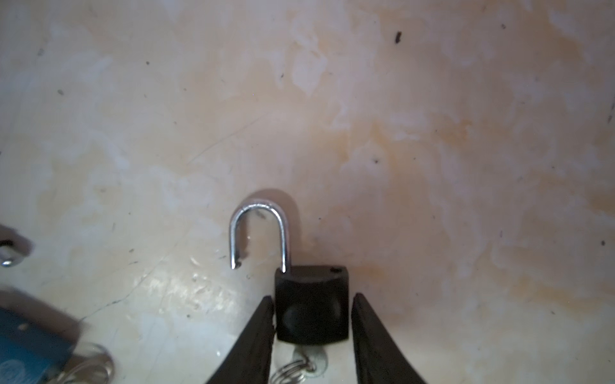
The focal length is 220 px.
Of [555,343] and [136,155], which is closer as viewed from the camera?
[136,155]

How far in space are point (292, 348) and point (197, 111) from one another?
0.364ft

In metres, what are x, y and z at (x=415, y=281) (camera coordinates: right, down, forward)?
(0.051, 0.043, 0.105)

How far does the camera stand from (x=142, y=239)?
0.095 m

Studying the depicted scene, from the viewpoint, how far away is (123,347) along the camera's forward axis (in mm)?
98

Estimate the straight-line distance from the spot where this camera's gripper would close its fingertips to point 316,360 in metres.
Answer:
0.030

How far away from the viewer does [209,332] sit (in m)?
0.100

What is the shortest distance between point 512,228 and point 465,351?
0.063 meters

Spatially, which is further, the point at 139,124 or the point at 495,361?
the point at 495,361

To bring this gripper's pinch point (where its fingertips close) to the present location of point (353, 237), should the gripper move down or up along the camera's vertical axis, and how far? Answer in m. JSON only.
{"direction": "up", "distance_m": 0.029}

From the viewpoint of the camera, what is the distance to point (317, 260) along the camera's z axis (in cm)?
10.1

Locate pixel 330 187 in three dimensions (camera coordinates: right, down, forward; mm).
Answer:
(9, 0, 99)

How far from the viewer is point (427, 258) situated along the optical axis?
105mm

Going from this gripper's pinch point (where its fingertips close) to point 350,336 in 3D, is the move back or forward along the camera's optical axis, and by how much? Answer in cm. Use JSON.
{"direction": "back", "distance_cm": 2.4}

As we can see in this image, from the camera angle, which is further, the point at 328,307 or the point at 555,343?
the point at 555,343

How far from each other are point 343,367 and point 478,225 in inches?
3.66

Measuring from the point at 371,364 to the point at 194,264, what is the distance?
0.080 metres

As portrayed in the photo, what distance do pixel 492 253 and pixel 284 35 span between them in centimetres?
13.7

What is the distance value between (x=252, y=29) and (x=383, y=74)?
2.35 inches

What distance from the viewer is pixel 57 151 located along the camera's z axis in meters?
0.090

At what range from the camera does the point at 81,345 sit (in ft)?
0.316

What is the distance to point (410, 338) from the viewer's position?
0.107m

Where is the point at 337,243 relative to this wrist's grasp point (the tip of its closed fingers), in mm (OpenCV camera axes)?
(13, -26, 7)

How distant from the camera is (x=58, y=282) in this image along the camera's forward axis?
9.4cm

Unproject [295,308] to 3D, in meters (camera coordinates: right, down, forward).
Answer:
(-0.007, 0.047, 0.089)
